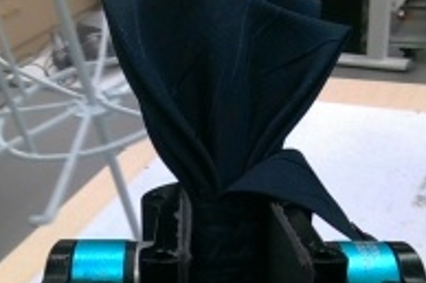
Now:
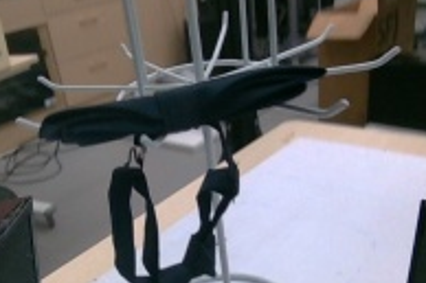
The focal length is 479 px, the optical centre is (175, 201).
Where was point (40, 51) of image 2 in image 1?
out of view
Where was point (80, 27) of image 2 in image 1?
out of view
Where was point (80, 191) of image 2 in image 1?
[11, 154]
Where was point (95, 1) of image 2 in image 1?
out of view
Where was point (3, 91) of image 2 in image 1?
out of view
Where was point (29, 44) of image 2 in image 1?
out of view
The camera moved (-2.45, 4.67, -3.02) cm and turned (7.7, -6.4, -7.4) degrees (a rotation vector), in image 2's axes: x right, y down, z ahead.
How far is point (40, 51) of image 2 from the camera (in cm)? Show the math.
Same point in image 1: out of view, so can't triangulate
Depth by eye ≈ 262.9 cm
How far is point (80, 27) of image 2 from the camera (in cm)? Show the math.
Same point in image 1: out of view, so can't triangulate
Depth by eye ≈ 275.6 cm
